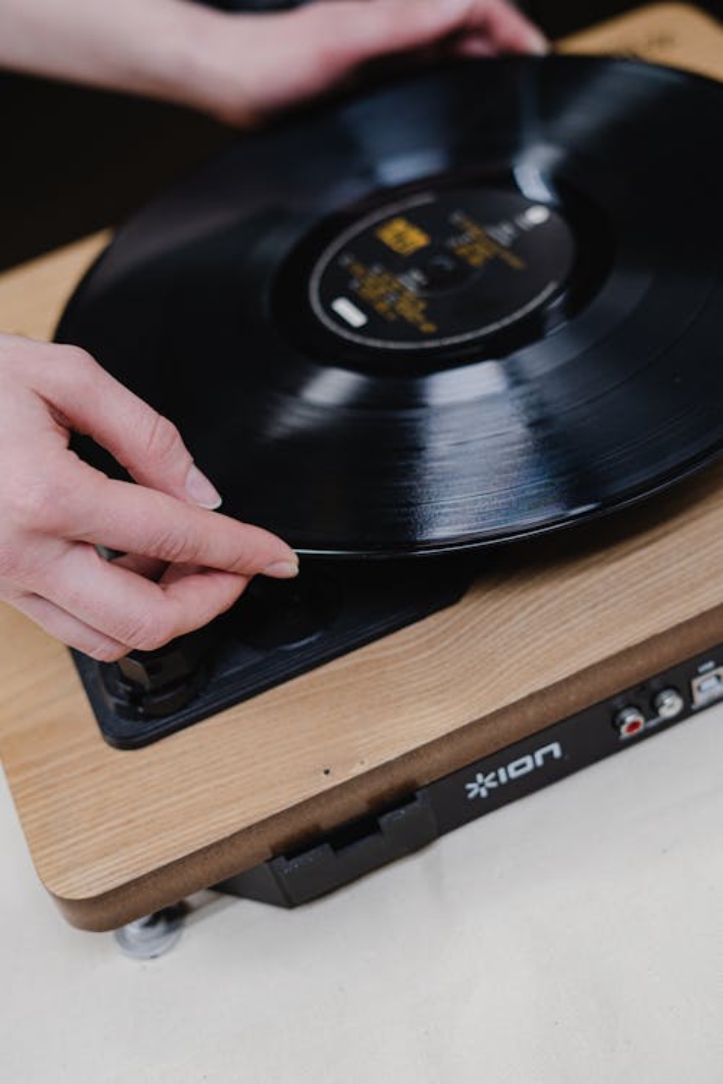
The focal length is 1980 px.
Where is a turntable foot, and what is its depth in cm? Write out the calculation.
Pixel: (152, 932)
Edge pixels: (120, 950), (185, 912)
Size in pixels = sqrt((185 - 120)^2 + (950 - 912)^2) = 75 px
Real size: about 2.5 cm
Distance from the camera = focal length * real size / size in pixels = 1980 * 2.5 / 75 = 66.0 cm
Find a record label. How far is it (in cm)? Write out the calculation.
Pixel: (443, 269)
Edge pixels: (313, 298), (573, 240)
Size in pixels = sqrt((573 - 313)^2 + (298 - 240)^2) = 266 px
Real size: about 9.9 cm
Distance from the camera = focal length * real size / size in pixels = 1980 * 9.9 / 266 = 73.7 cm
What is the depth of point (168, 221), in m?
0.798
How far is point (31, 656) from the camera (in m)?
0.688
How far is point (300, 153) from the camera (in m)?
0.821
